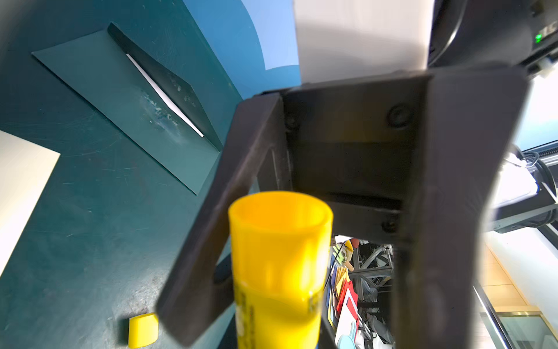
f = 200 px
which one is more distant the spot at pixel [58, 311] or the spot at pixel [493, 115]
The spot at pixel [58, 311].
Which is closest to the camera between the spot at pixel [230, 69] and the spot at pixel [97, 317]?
The spot at pixel [97, 317] is closer to the camera.
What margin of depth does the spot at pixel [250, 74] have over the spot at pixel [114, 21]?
Looks like 22.7 cm.
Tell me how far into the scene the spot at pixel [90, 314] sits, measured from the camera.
About 18.1 cm.
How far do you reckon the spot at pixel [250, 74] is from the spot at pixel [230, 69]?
Looks like 5.1 cm.
